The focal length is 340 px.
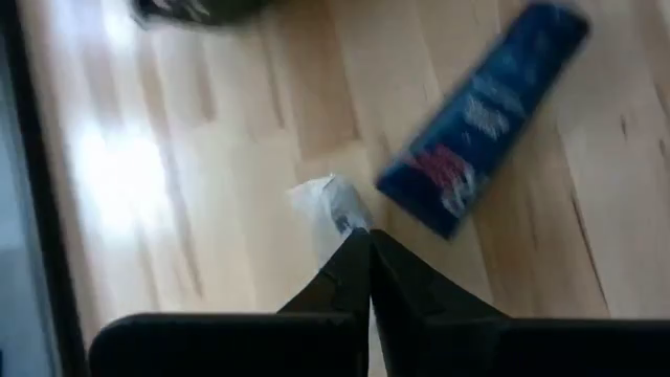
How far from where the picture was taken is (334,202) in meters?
0.179

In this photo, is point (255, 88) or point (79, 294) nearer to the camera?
point (255, 88)

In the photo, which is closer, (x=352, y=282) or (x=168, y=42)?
(x=352, y=282)

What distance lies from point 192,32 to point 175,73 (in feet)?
0.099

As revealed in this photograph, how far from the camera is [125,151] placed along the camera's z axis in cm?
25.9

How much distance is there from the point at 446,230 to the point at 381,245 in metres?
0.084

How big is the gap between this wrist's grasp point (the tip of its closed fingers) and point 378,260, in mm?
25

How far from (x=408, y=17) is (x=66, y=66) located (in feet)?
0.946

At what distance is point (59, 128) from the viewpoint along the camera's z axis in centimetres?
29.0

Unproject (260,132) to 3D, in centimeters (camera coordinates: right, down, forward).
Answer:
(-4.8, -3.7, 21.1)

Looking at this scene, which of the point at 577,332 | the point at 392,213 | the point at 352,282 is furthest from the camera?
the point at 392,213

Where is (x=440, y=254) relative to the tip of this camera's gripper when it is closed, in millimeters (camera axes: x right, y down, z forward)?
(42, 13, 62)

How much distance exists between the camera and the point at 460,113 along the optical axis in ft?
0.481

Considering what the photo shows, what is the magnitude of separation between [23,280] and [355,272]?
0.336 m

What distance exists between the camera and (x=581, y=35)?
0.438 ft

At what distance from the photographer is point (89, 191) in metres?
0.277

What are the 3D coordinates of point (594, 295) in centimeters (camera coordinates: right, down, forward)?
(11.2, 4.6, 14.7)

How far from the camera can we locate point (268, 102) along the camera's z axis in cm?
20.8

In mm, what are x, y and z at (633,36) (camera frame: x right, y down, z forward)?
(122, -64, 138)

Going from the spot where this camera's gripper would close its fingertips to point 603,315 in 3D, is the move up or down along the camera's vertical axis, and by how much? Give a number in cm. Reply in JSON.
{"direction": "down", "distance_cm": 3.5}

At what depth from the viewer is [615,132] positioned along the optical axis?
0.142 m

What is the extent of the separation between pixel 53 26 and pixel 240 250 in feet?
0.865

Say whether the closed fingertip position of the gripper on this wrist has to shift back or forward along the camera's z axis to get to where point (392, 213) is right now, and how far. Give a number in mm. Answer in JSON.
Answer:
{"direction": "forward", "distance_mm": 71}

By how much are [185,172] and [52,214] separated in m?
0.150

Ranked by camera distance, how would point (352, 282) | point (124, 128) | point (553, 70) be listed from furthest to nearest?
point (124, 128), point (553, 70), point (352, 282)

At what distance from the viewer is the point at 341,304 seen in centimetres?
6.1

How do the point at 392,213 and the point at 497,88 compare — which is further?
the point at 392,213
